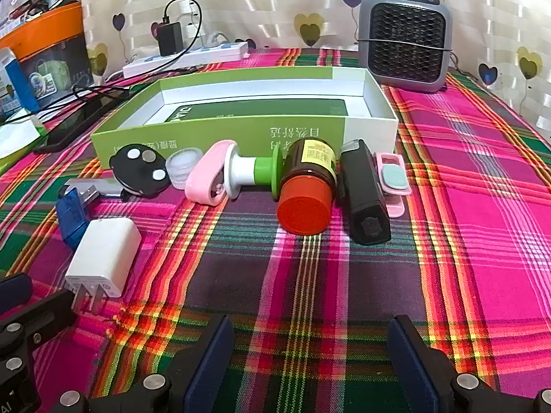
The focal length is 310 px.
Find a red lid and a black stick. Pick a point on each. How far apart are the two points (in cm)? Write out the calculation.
Red lid: pixel (305, 193), depth ~ 14.5 cm
Black stick: pixel (362, 193), depth ~ 14.9 cm
Offset in the image plane ~ 2.8 cm
Depth offset = 14.9 - 14.5 = 0.4 cm
Straight-line distance = sqrt(offset in the image plane**2 + depth offset**2) = sqrt(2.8**2 + 0.4**2) = 2.8 cm
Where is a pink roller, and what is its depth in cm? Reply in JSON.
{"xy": [210, 176], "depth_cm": 16.9}
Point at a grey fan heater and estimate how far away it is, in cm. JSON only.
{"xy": [402, 41], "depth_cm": 29.9}
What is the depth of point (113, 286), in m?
0.126
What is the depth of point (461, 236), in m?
0.163
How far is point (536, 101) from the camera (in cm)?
50.7
